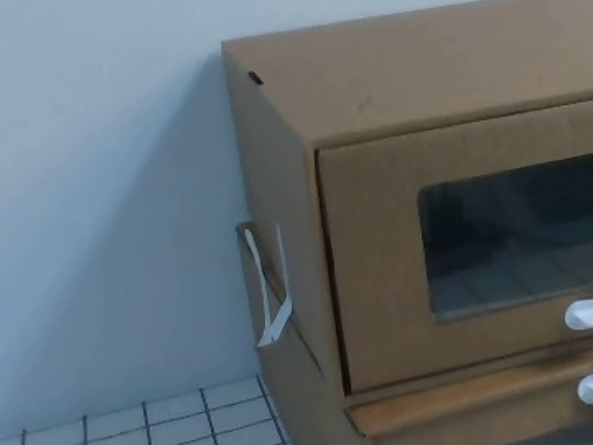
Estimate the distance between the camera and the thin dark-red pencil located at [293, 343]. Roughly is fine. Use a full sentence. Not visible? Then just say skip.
skip
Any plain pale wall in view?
Yes
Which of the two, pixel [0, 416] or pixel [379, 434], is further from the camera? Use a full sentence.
Ranking pixel [0, 416] and pixel [379, 434] by depth, the farther comes out as pixel [0, 416].
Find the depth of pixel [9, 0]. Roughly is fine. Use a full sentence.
Seen from the camera, pixel [9, 0] lies at a depth of 72 cm.
